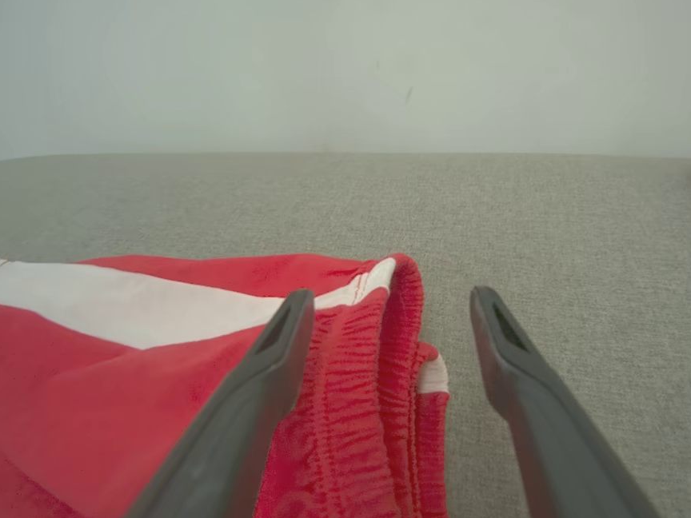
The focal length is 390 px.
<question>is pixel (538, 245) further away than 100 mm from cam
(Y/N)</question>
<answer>Y</answer>
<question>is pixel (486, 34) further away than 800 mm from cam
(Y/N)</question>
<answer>N</answer>
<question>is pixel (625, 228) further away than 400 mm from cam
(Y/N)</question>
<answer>N</answer>
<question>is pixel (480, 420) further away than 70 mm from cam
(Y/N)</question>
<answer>Y</answer>
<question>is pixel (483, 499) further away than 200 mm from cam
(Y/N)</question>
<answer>N</answer>
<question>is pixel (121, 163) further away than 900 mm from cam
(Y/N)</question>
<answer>N</answer>
